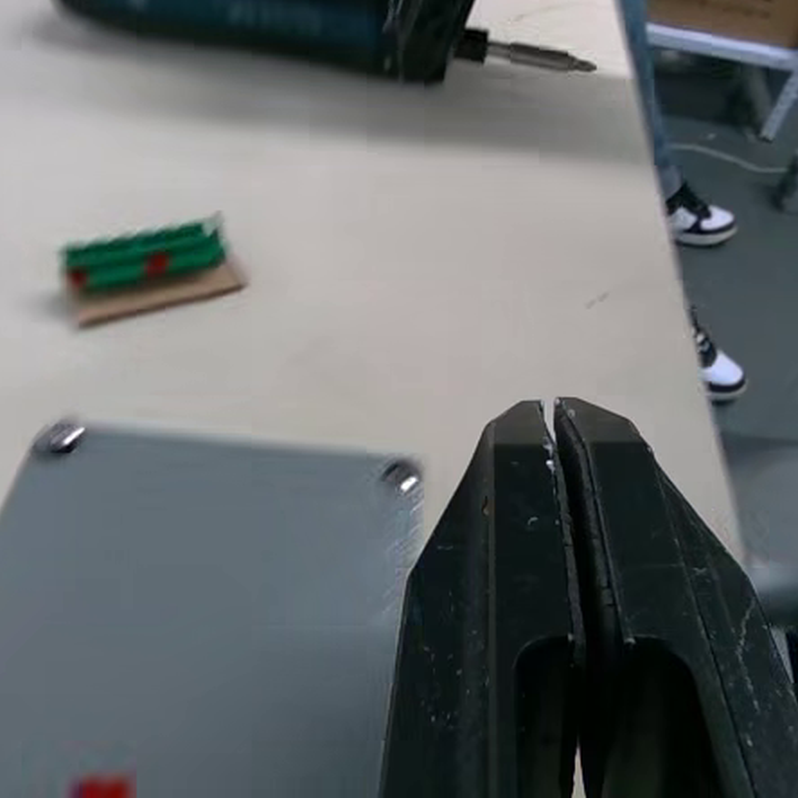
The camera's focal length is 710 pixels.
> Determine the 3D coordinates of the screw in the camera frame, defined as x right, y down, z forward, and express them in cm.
(-8.4, 1.5, 13.8)
